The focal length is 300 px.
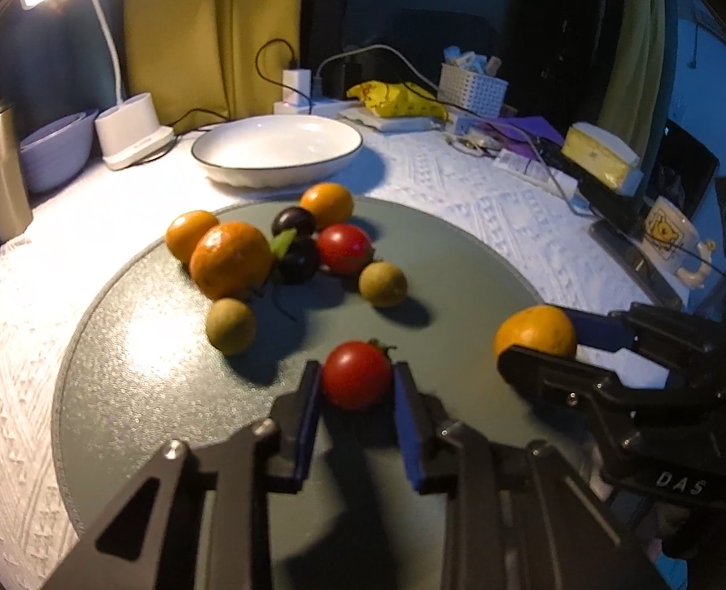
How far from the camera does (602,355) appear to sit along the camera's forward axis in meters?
0.168

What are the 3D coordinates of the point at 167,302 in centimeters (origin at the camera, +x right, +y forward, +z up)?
(-11.4, 15.0, -0.4)

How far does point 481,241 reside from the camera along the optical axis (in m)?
0.228

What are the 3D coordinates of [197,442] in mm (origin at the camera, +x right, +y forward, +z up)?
(-70, 104, -63)

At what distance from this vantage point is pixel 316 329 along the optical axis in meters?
0.153

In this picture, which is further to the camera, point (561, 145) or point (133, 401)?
point (561, 145)

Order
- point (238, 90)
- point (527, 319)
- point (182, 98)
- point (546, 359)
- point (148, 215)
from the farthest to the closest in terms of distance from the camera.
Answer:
point (238, 90) → point (182, 98) → point (148, 215) → point (527, 319) → point (546, 359)

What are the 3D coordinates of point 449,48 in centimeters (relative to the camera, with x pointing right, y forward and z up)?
(16.2, 40.1, 45.4)

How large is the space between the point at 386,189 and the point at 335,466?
0.237 m

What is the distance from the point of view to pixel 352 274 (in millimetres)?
181

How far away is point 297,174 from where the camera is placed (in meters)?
0.229

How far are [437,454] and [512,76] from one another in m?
1.104

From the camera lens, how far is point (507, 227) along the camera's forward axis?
0.257 m

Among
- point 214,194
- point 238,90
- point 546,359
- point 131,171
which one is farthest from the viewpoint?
point 238,90

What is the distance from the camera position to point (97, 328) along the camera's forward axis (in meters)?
0.127

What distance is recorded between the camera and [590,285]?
0.720 feet

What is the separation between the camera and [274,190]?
0.245 metres

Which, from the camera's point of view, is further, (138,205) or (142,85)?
(142,85)

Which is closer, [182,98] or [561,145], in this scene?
[182,98]

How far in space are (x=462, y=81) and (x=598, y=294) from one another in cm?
41.6

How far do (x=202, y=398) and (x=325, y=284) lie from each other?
0.305 ft

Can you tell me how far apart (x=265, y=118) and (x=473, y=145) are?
0.303 metres

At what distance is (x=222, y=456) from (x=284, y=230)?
13.8cm
